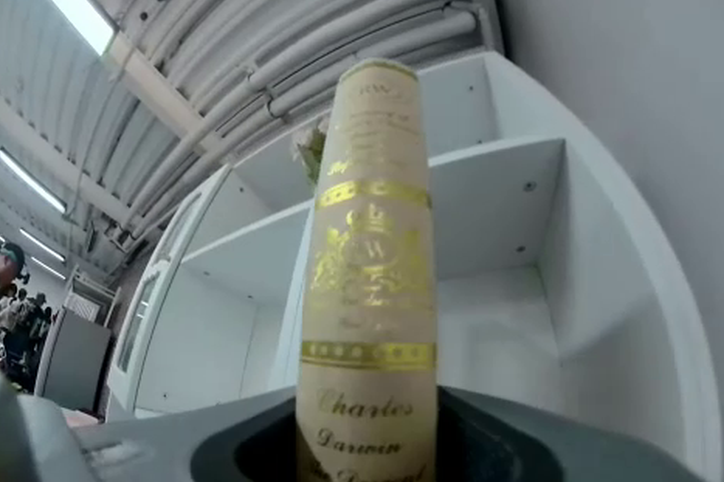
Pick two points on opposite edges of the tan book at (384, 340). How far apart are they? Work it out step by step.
True span ~ 4.7 cm
Edges: (300, 339), (435, 341)
Span in the image = sqrt((435 - 300)**2 + (341 - 339)**2) = 135 px
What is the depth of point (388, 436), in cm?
6.3
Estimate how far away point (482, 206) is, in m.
0.28
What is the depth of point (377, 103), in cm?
10.1
